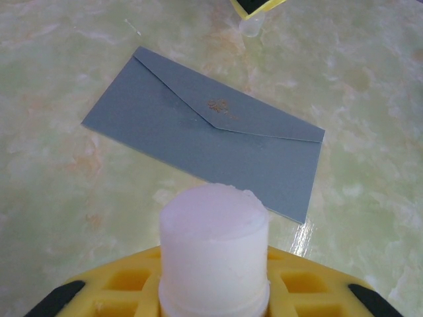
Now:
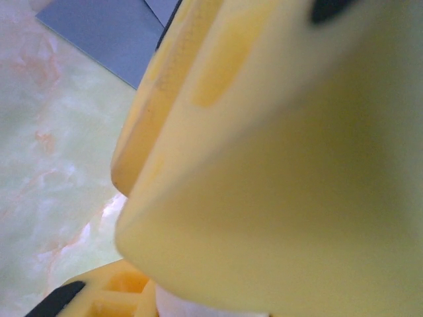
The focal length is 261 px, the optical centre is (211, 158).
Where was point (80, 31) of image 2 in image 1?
[113, 124]
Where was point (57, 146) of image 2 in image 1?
[102, 223]
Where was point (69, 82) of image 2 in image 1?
[108, 168]
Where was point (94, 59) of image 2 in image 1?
[125, 144]
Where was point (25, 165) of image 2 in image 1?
[80, 243]
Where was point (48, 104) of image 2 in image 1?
[93, 190]
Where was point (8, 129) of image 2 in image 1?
[67, 216]
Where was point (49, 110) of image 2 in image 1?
[95, 195]
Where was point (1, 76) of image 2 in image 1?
[61, 176]
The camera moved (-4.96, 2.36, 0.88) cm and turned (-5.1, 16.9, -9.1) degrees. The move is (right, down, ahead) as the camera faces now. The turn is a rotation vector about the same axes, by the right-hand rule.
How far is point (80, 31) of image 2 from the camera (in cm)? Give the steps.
Match in image 1: (113, 124)
Lens distortion: small
Corrected for the turn = (113, 124) rotated by (5.1, -16.9, 9.1) degrees = (19, 67)
Disparity in x = 19 - 80 = -61 px
Pixels from centre = 19 - 211 = -192 px
Depth = (focal length * move right - pixels from centre * move ahead) / disparity = (261 * (-4.96) - (-192) * 0.88) / (-61) = (-1294.56 - (-168.96)) / (-61) = -1125.6 / (-61) = 18.5 cm
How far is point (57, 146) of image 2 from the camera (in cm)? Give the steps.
Match in image 1: (102, 223)
Lens distortion: small
Corrected for the turn = (102, 223) rotated by (5.1, -16.9, 9.1) degrees = (-11, 181)
Disparity in x = -11 - 57 = -68 px
Pixels from centre = -11 - 211 = -222 px
Depth = (focal length * move right - pixels from centre * move ahead) / disparity = (261 * (-4.96) - (-222) * 0.88) / (-68) = (-1294.56 - (-195.36)) / (-68) = -1099.2 / (-68) = 16.2 cm
